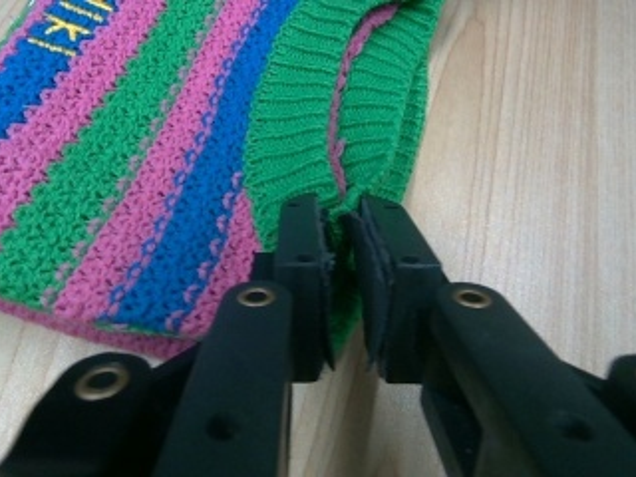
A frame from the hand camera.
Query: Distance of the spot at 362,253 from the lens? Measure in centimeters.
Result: Depth: 8.9 cm.
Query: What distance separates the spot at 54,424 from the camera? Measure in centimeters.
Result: It's 5.1 cm away.
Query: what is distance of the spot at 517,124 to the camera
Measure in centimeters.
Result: 13.2 cm from the camera.
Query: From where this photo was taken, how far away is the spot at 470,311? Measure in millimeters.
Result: It's roughly 68 mm from the lens.
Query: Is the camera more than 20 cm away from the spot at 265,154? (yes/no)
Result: no
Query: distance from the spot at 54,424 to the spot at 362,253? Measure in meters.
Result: Close to 0.059 m.
